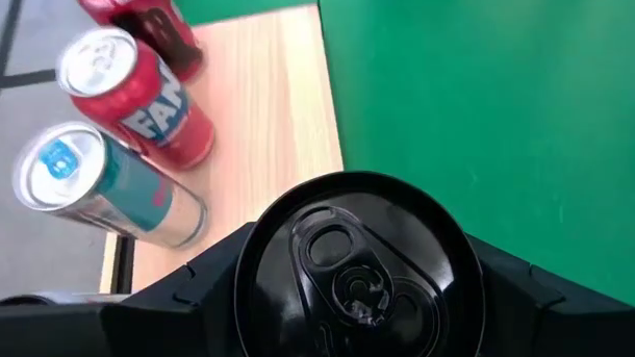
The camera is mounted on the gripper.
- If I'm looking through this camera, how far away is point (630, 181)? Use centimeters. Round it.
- about 31 centimeters
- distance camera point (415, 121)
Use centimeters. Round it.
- about 36 centimeters
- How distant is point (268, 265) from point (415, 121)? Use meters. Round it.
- about 0.32 meters
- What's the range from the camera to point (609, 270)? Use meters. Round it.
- about 0.28 meters
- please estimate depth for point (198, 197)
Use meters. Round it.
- about 0.28 meters
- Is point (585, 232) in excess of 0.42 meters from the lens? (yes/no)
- no
